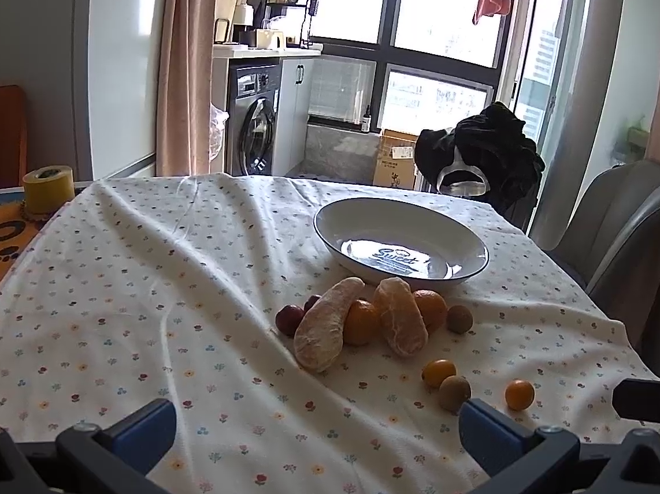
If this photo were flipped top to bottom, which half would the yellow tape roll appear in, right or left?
Left.

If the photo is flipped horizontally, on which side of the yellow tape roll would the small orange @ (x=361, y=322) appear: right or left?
Left.

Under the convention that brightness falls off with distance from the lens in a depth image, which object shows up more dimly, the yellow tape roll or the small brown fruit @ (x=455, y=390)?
The yellow tape roll.

